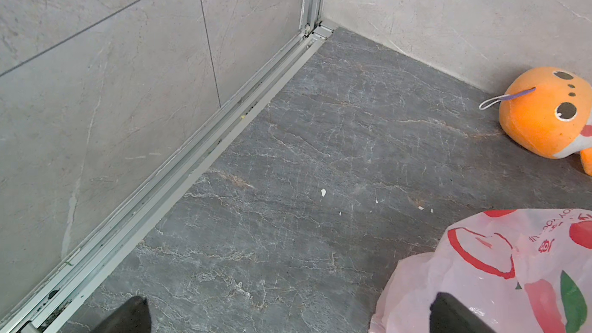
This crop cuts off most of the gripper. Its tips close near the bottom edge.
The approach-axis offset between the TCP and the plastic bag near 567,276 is 2.9 inches.
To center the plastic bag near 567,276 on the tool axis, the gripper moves 7.3 inches to the right and 2.5 inches down.
